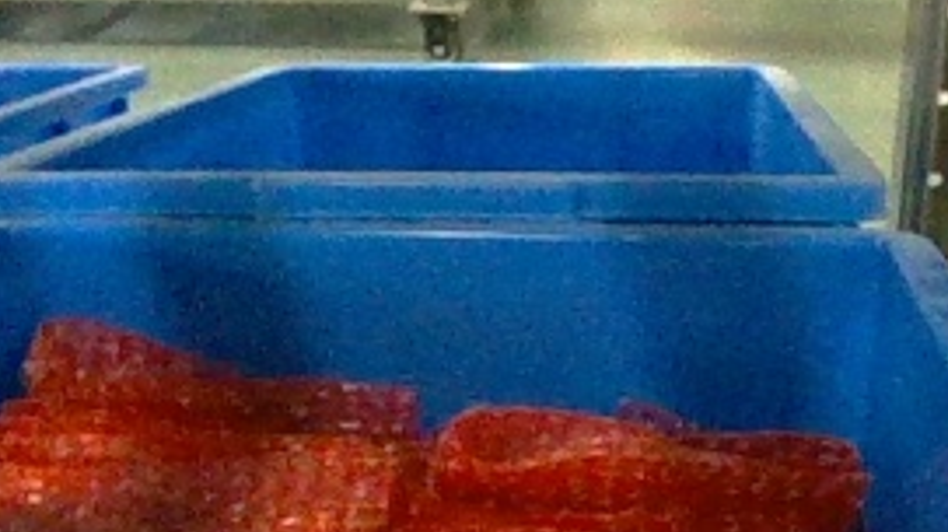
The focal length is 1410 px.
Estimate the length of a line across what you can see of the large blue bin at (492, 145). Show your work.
True size ≈ 35.1 cm
Opposite edges: (50, 145), (855, 145)
Apparent size = 855 − 50 = 805 px
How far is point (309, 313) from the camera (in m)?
0.519
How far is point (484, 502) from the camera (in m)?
0.438
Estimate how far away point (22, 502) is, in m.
0.441
